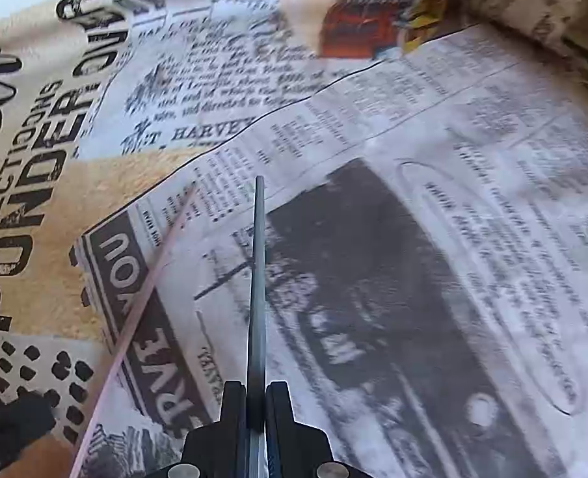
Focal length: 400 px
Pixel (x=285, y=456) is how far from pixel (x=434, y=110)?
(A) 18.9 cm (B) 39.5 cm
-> A
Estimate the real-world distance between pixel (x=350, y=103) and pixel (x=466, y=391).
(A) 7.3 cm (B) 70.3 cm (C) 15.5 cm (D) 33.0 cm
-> C
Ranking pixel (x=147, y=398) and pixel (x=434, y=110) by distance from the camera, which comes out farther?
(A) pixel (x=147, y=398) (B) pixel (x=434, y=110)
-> B
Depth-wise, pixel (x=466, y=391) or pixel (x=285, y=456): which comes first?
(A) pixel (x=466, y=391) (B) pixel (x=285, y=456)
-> B
